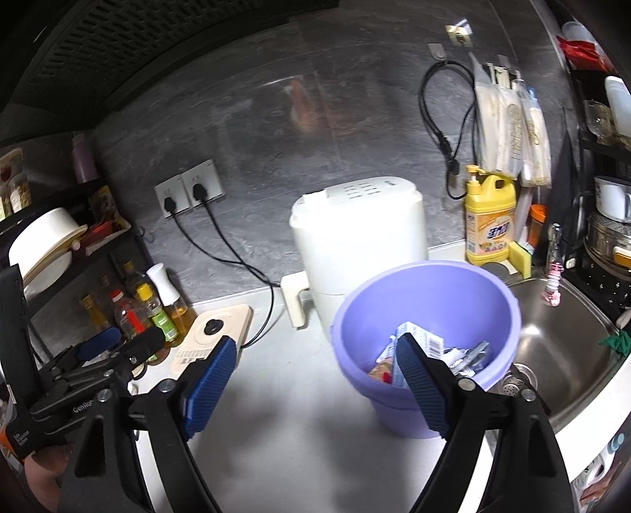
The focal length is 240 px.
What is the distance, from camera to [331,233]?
0.301 m

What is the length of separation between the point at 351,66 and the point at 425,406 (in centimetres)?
55.5

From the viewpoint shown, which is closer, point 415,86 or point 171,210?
point 415,86

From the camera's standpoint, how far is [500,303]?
19.9 centimetres

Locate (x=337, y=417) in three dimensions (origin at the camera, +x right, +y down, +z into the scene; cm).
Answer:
(3.2, 21.4, 30.7)

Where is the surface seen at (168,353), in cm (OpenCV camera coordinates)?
(-39.1, 22.2, 53.3)

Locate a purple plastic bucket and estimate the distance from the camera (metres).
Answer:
[430, 300], 0.301 metres

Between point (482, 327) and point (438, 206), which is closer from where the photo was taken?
point (482, 327)

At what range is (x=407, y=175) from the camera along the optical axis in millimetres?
476

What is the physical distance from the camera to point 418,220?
0.990 feet

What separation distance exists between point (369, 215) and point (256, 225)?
1.043 ft

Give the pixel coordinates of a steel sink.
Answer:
(560, 347)

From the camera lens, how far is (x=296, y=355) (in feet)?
1.451

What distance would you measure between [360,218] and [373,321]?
131 mm

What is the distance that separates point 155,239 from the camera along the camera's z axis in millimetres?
539

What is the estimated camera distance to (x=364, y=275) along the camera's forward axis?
320 millimetres

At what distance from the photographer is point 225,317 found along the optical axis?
1.879 ft

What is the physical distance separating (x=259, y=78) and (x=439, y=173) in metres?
0.445

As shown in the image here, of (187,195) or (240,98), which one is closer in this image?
(240,98)
